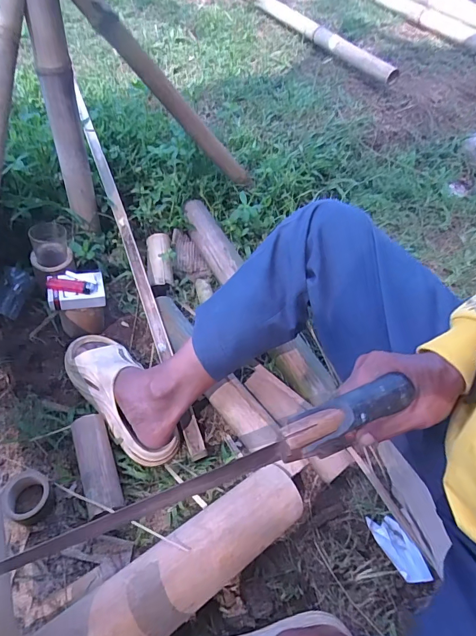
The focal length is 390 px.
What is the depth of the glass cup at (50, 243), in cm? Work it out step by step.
Edges: (42, 222), (52, 272)
True size: about 9.9 cm
Size in pixels = sqrt((52 - 42)^2 + (272 - 222)^2) = 51 px
Distance = focal length * true size / size in pixels = 390 * 9.9 / 51 = 75.7 cm
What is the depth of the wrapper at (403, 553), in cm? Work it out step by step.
Edges: (368, 517), (417, 583)
True size: about 12.7 cm
Size in pixels = sqrt((417 - 368)^2 + (583 - 517)^2) = 82 px
Distance = focal length * true size / size in pixels = 390 * 12.7 / 82 = 60.4 cm
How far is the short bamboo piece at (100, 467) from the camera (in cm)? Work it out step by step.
Edges: (84, 416), (106, 507)
True size: about 14.5 cm
Size in pixels = sqrt((106 - 84)^2 + (507 - 416)^2) = 94 px
Distance = focal length * true size / size in pixels = 390 * 14.5 / 94 = 60.2 cm
